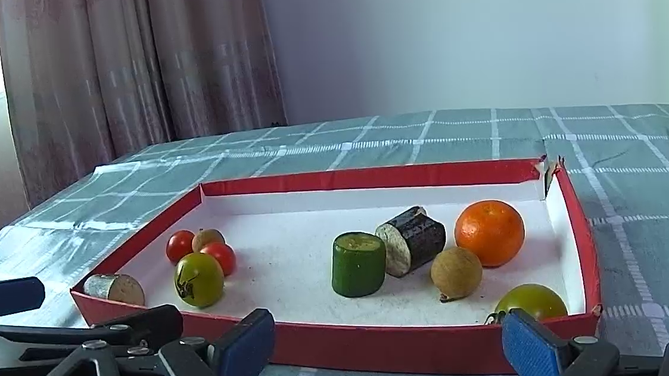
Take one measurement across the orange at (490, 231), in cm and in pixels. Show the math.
Actual size: about 4.3 cm
Endpoints: (464, 210), (517, 252)
Size in pixels = sqrt((517 - 464)^2 + (252 - 210)^2) = 68 px
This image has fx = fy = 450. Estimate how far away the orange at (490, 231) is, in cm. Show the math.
Depth = focal length * actual size / size in pixels = 450 * 4.3 / 68 = 28.5 cm
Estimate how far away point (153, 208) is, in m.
0.463
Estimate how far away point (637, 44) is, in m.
0.913
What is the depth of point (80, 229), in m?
0.432
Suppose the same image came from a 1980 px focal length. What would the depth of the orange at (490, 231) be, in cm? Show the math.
Depth = focal length * actual size / size in pixels = 1980 * 4.3 / 68 = 125.2 cm
